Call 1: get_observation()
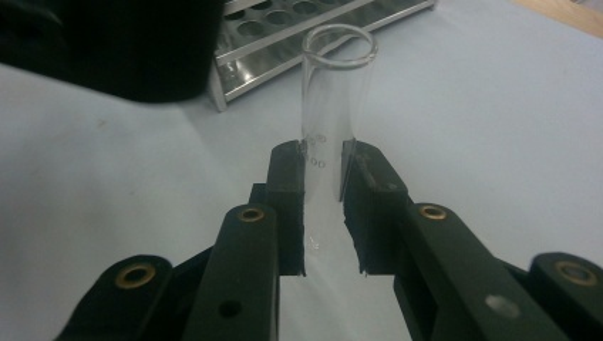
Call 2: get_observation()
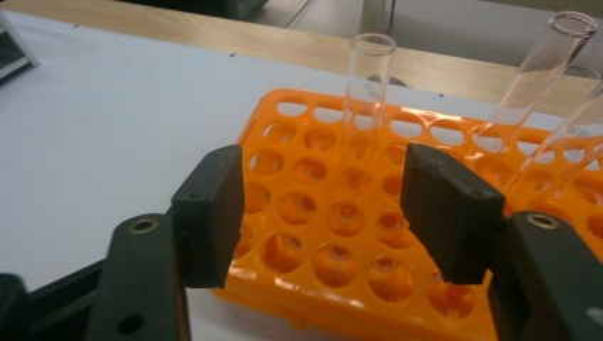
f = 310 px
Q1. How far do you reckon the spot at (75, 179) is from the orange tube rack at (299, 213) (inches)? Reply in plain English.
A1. approx 6.8 inches

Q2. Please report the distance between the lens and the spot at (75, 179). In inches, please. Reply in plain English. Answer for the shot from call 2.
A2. The camera is 8.5 inches from the spot at (75, 179).

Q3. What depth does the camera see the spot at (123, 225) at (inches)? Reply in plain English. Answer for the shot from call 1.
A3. 6.9 inches, roughly.

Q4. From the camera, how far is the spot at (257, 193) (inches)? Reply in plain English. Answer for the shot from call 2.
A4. About 5.9 inches.

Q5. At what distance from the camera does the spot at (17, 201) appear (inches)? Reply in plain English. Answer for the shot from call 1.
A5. 7.3 inches, roughly.

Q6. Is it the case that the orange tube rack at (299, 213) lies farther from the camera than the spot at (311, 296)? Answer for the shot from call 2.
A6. Yes.

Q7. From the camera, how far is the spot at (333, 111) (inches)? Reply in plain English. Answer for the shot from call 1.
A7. Its depth is about 2.9 inches.

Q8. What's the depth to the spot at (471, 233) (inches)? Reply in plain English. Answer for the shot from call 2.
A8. Depth: 2.9 inches.

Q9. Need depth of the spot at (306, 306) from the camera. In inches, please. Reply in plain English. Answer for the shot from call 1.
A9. It's 5.9 inches away.

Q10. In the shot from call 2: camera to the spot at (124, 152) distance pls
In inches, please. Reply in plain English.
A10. About 9.1 inches from the camera.

